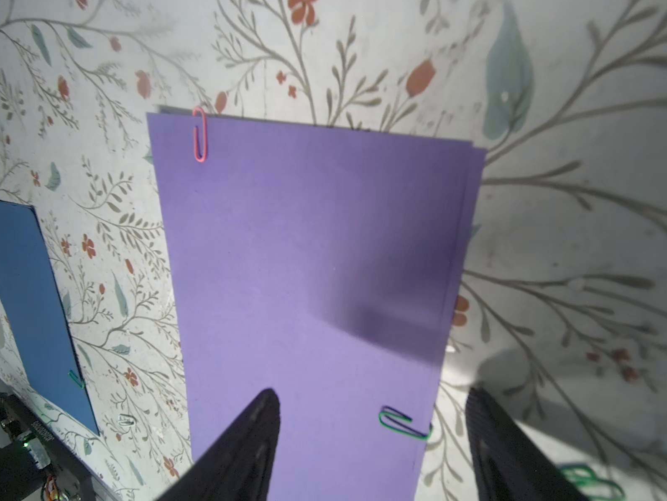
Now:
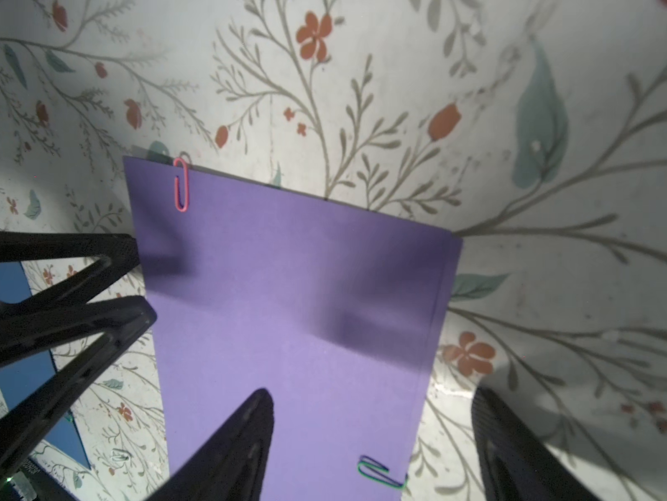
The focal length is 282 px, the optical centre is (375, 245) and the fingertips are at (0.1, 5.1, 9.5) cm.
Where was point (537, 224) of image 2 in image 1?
[506, 174]
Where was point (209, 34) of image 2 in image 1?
[211, 4]
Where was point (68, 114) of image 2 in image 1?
[86, 88]
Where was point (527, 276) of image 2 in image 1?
[498, 226]
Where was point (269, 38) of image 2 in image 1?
[264, 5]
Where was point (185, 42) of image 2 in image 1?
[189, 14]
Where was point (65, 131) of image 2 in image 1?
[83, 104]
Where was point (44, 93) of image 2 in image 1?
[65, 68]
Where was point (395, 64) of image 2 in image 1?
[376, 24]
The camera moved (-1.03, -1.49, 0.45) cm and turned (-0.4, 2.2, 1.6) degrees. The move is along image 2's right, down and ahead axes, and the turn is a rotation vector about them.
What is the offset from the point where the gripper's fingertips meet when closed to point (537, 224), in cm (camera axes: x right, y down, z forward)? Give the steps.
Same point in image 1: (506, 174)
Lens distortion: small
With the camera's turn undone = (506, 174) rotated by (0.4, -2.2, -1.6) degrees = (491, 170)
Parallax in y = 170 − 224 = -54 px
Pixels from centre = 170 − 245 = -75 px
Depth = (focal length × move down − pixels from centre × move ahead) ÷ parallax = (282 × (-1.49) − (-75) × 0.45) ÷ (-54) = (-420.18 − (-33.75)) ÷ (-54) = -386.43 ÷ (-54) = 7.2 cm
Right of the camera = (x − centre x) × depth ÷ focal length = (537 − 375) × 7.2 ÷ 282 = 4.1 cm
Down from the camera = (y − centre y) × depth ÷ focal length = (224 − 245) × 7.2 ÷ 282 = -0.5 cm
From the fingertips = (right, down, depth) − fingertips = (4.1, -0.5, 7.2) − (0.1, 5.1, 9.5) = (4.0, -5.6, -2.3) cm
Between the fingers? no
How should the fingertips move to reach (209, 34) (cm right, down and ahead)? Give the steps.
Same point in image 1: (211, 4)
Lens distortion: small, but non-square pixels can throw off triangulation
Depth by eye ≈ 10.0 cm
Right of the camera ≈ -5.9 cm
Down from the camera ≈ -7.0 cm
From the fingertips = (right, down, depth) − fingertips = (-5.9, -7.0, 10.0) − (0.1, 5.1, 9.5) = (-6.0, -12.1, 0.5) cm
Between the fingers? no
